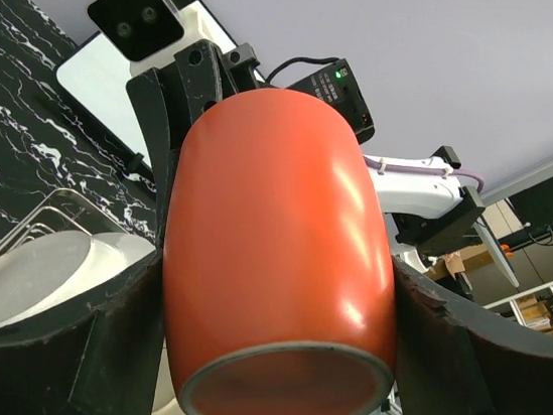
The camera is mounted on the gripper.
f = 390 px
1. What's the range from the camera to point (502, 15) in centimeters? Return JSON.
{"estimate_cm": 68.7}
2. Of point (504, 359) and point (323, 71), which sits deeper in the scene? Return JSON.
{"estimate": "point (323, 71)"}
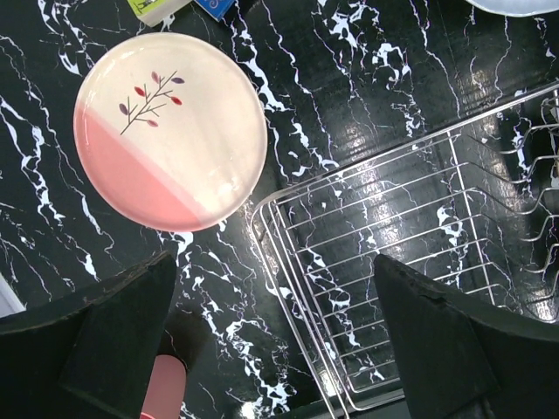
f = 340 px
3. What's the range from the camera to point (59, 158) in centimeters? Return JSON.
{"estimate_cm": 38.7}
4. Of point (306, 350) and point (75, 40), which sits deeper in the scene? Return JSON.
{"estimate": "point (306, 350)"}
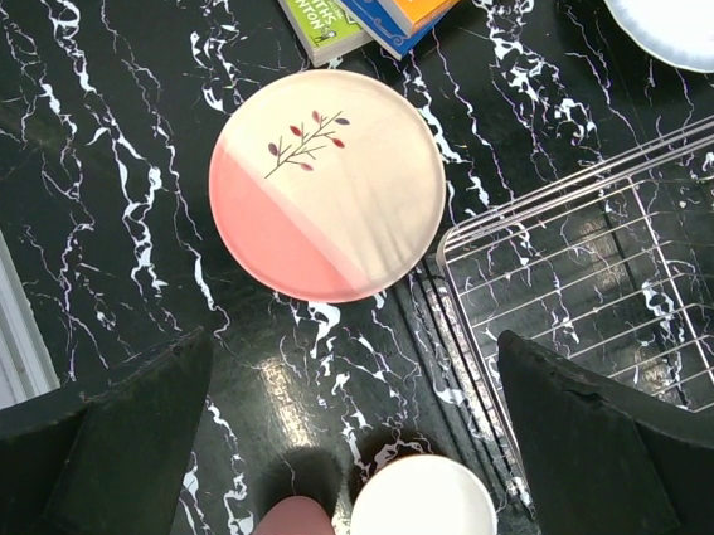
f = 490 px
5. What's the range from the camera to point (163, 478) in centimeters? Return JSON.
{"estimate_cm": 11.1}
